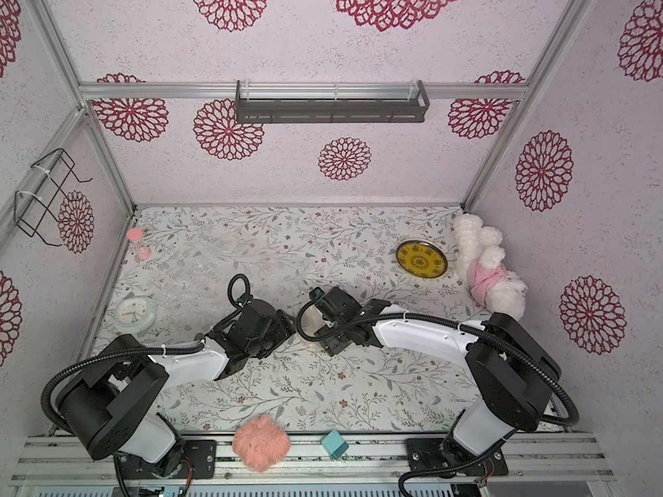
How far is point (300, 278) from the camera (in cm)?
105.0
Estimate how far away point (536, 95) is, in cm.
94.1
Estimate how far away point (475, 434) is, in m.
0.60
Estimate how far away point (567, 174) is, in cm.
85.6
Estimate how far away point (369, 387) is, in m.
0.86
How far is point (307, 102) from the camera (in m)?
0.95
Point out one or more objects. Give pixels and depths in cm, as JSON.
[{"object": "white round clock", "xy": [136, 313], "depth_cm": 94.5}, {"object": "pink fluffy ball", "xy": [261, 443], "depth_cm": 72.3}, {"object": "white plush poodle pink shirt", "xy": [481, 255], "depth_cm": 93.8}, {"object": "aluminium front rail frame", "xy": [49, 458], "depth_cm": 77.1}, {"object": "teal small cube", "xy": [334, 443], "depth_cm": 76.0}, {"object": "small pink cup", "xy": [143, 252], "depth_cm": 108.3}]
